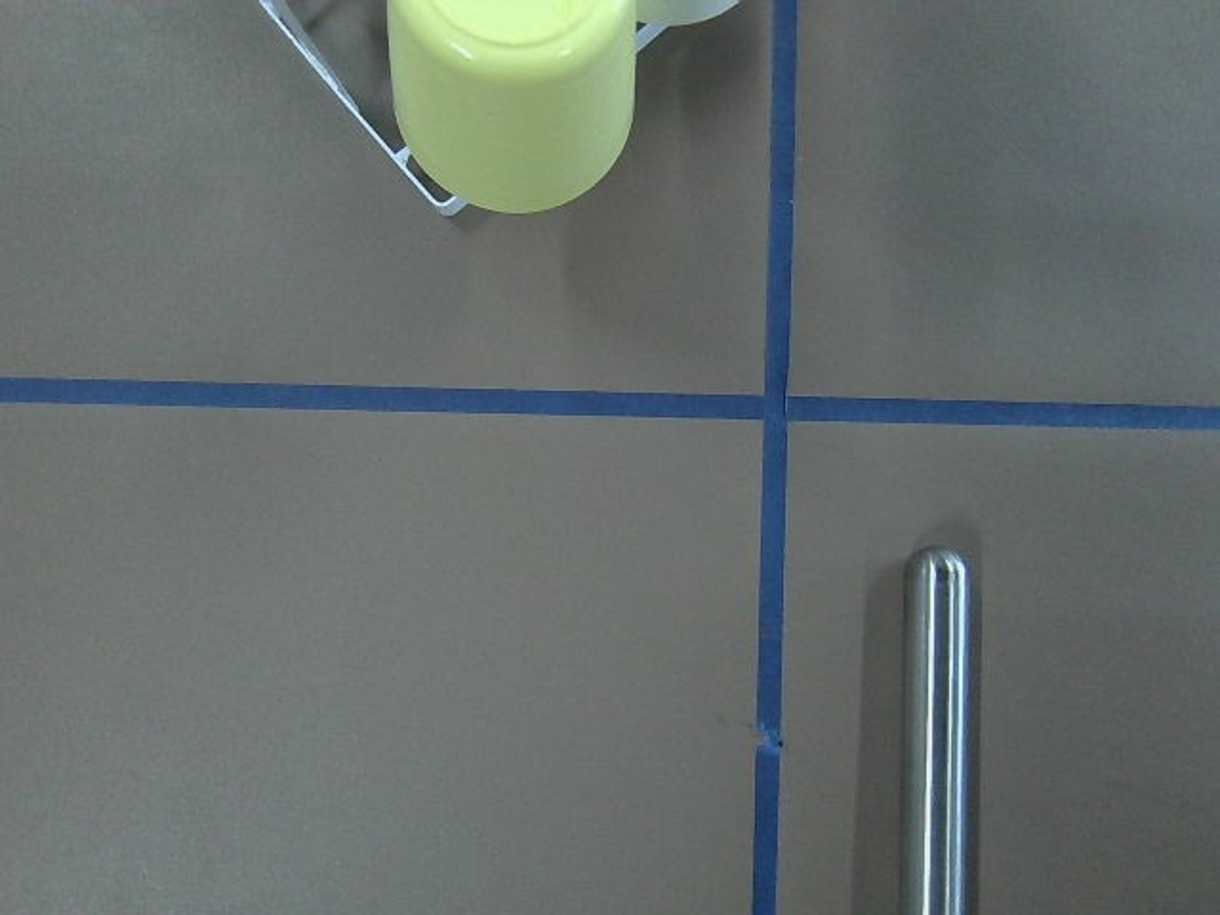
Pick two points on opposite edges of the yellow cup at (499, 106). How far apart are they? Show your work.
Actual size ≈ 6.6 cm
Edge pixels: (395, 106), (631, 106)
Size in the image = 631 − 395 = 236 px
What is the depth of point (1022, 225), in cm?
36.0
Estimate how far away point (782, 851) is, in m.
0.361
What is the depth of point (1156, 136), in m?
0.360
